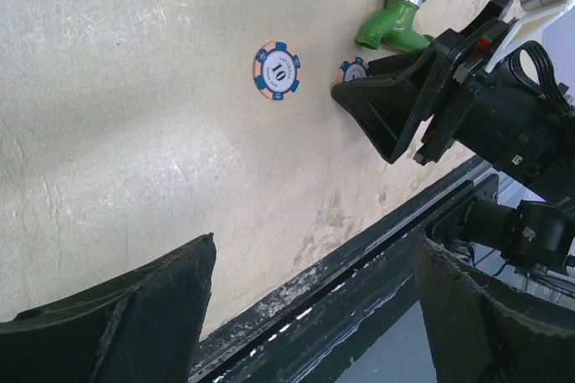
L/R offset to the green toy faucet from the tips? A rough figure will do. Right 5 cm.
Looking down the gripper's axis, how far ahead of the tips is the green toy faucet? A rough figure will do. 22 cm.
